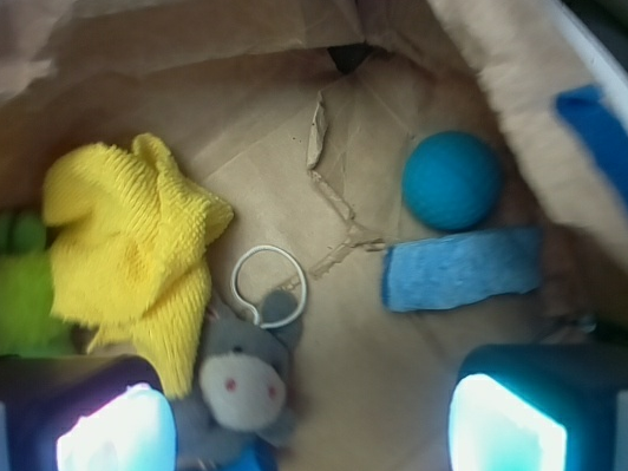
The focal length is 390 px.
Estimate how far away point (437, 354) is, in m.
0.17
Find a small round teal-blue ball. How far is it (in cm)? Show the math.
Location: (450, 180)
Edge pixels: (401, 181), (502, 181)
Size in pixels = 502 - 401 = 101 px
Actual size ≈ 4.0 cm
Distance from the camera = focal length · actual size / size in pixels = 390 · 4.0 / 101 = 15.4 cm
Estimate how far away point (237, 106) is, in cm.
18.0
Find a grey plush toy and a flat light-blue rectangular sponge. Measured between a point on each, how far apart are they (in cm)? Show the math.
Grey plush toy: pixel (241, 384), depth ≈ 13.1 cm
Flat light-blue rectangular sponge: pixel (463, 268), depth ≈ 15.0 cm
Gap in the image plane ≈ 9.2 cm
Depth gap = 15.0 - 13.1 = 1.9 cm
Total distance = √(gap in the image plane² + depth gap²) = √(9.2² + 1.9²) = 9.4 cm
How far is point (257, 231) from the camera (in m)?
0.18
